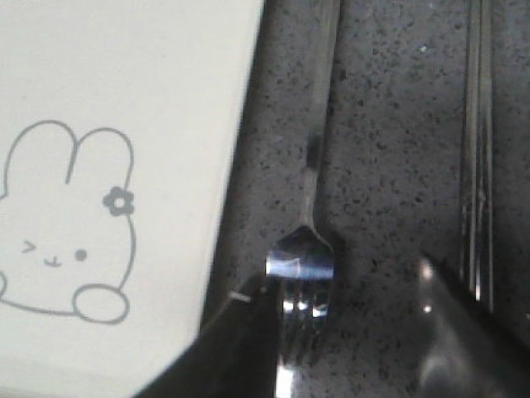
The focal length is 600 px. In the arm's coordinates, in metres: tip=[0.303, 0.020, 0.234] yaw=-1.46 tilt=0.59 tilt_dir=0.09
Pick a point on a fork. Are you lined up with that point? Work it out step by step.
Fork: pixel (301, 258)
Going straight down, the gripper lands at: (349, 305)
Gap right in the picture ≈ -0.017 m
Gap up in the picture ≈ 0.017 m
Picture right, in the arm's axes = (cos(yaw), sin(yaw)) = (cos(-1.46), sin(-1.46)) = (0.111, -0.994)
Picture up, in the arm's axes = (-sin(yaw), cos(yaw)) = (0.994, 0.111)
Move = gap right · picture right + gap up · picture up = -0.017 · (0.111, -0.994) + 0.017 · (0.994, 0.111) = (0.015, 0.019) m
New position = tip + move = (0.303, 0.020) + (0.015, 0.019) = (0.318, 0.039) m
Length of the move = √(0.015² + 0.019²) = 0.024 m
Lined up (within 0.02 m)? 0.024 ≥ 0.02, so no
